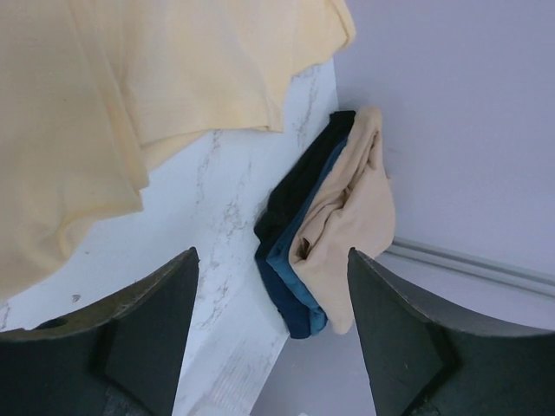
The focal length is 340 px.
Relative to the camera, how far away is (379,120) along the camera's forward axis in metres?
0.42

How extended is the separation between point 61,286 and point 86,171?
0.07m

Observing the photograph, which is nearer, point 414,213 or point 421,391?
point 421,391

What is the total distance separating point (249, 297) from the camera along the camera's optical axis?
1.246ft

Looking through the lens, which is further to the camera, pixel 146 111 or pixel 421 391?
pixel 146 111

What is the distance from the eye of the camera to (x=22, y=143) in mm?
155

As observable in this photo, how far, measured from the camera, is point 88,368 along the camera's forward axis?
0.202 feet

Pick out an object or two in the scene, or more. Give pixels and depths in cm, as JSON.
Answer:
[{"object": "yellow shirt", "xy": [131, 87], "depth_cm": 20.1}]

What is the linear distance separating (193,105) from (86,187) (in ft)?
0.32

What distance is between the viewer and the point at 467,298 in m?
0.54

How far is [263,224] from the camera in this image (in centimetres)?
36.1

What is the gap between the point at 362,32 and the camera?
395 mm

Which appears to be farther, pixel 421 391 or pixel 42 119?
pixel 42 119

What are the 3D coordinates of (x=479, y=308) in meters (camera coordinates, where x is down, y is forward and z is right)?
(0.156, 0.529, 0.320)

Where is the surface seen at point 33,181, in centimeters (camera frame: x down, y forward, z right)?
(-1.3, 16.3, -11.8)

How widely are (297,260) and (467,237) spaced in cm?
34.8

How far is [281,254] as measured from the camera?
0.35 meters

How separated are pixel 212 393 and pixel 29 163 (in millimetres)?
293
